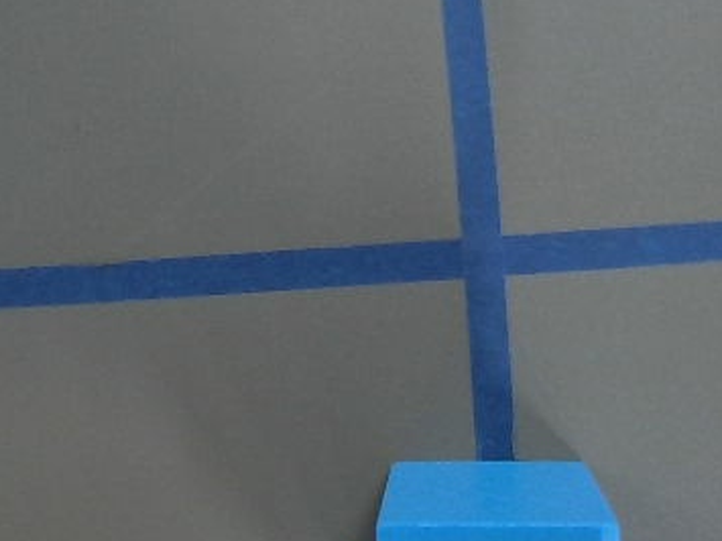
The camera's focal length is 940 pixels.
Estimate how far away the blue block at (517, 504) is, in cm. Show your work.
Real size ~ 4.7 cm
Endpoints: (383, 504), (607, 504)
Size in the image = 607 - 383 = 224 px
Distance = focal length * real size / size in the image = 940 * 4.7 / 224 = 19.7 cm
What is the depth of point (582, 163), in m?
0.233
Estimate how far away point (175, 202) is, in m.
0.234
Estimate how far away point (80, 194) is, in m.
0.235
